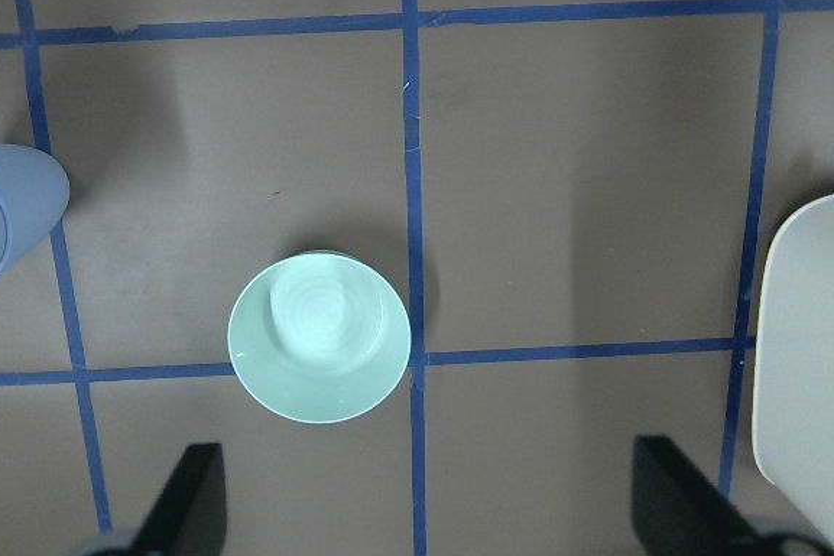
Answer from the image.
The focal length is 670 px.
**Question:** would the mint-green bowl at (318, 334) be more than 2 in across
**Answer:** Yes

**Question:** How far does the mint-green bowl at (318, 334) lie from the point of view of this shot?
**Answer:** 478 mm

